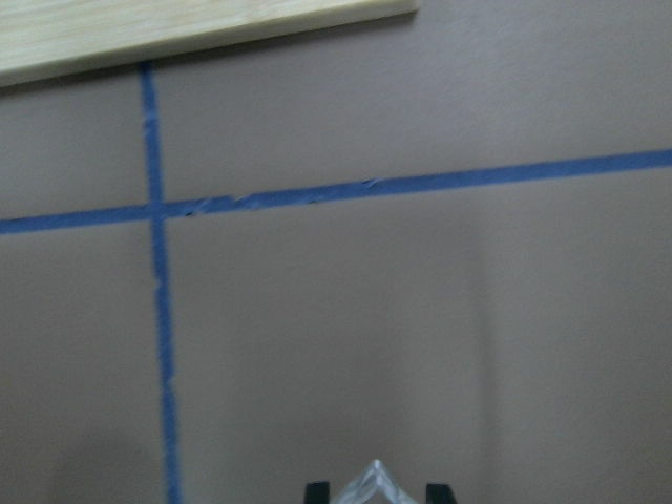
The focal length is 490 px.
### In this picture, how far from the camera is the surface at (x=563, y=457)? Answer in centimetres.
That's 25.9 centimetres.

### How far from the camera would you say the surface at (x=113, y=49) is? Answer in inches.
Roughly 11.7 inches.

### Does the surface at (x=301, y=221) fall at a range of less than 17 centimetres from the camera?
No

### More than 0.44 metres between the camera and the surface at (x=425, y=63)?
No

